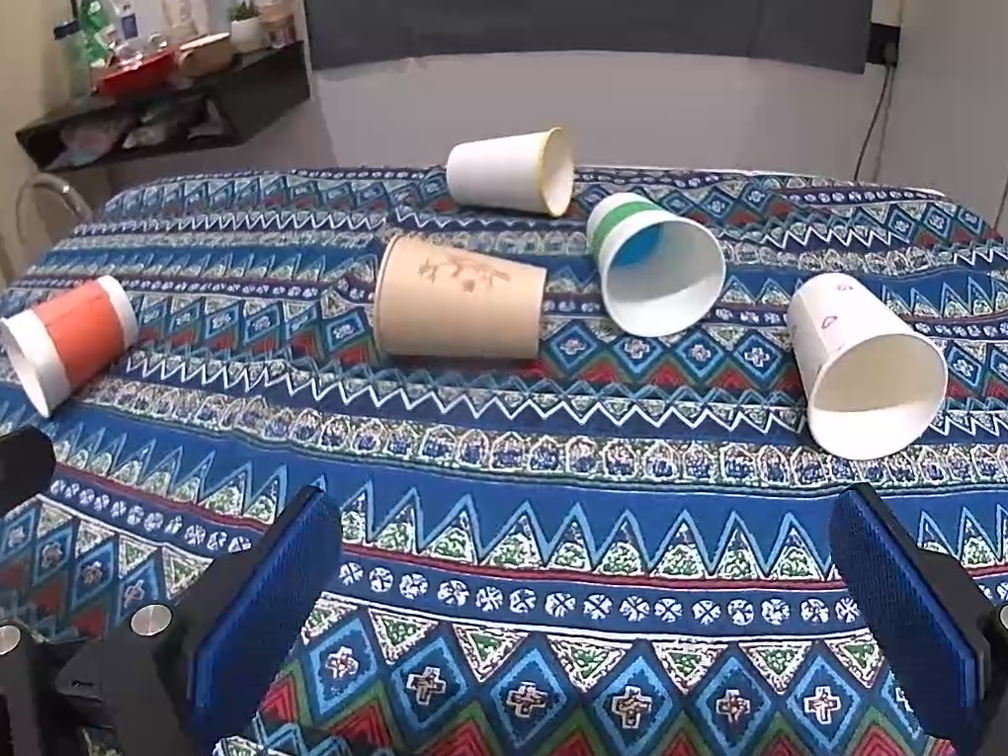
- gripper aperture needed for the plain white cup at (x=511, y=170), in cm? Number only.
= 6.2
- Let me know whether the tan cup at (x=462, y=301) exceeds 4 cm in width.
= Yes.
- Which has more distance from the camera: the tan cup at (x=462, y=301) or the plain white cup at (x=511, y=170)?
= plain white cup
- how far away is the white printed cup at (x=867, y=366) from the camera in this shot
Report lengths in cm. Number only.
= 29.4
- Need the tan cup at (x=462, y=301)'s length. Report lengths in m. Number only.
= 0.090
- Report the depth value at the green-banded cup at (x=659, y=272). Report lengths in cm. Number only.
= 40.9
